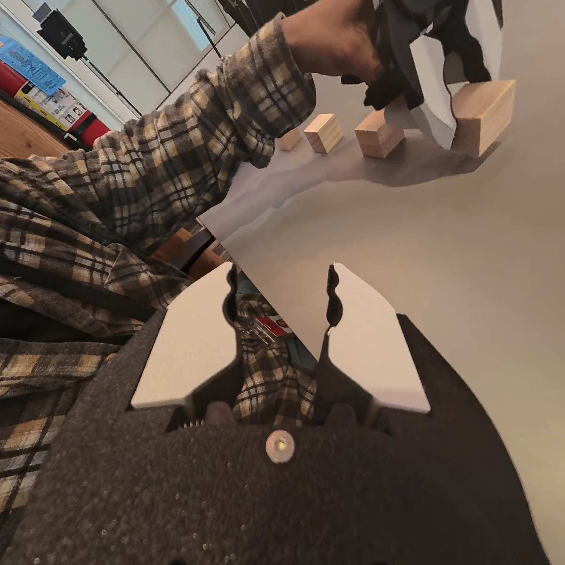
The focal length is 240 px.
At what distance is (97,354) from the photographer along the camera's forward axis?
234mm

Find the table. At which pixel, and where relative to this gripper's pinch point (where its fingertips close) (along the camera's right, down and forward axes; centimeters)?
(397, 244), offset (11.4, -2.8, 9.1)

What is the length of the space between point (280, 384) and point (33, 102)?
2.858 ft

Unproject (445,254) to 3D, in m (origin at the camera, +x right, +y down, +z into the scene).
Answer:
(0.141, -0.024, 0.204)

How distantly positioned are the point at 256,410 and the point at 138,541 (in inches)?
10.85

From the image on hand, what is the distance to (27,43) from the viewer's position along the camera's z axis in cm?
304.9

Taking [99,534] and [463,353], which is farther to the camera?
[463,353]

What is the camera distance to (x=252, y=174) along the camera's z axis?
19.98 inches

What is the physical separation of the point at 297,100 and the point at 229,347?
281 millimetres

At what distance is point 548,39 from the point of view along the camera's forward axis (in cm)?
25.9

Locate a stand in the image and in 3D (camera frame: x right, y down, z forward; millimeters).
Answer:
(61, 36), at (-2129, -2364, 2282)

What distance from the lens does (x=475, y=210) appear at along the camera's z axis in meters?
0.21

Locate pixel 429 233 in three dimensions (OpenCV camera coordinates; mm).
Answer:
(138, -46, 222)

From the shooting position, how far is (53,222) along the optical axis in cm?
28.2

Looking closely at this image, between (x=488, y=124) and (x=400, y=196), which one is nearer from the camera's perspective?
(x=488, y=124)

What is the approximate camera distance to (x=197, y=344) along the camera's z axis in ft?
0.25

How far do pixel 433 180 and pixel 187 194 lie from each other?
30.4 centimetres

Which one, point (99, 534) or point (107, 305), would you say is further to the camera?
point (107, 305)

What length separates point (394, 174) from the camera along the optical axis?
285 millimetres
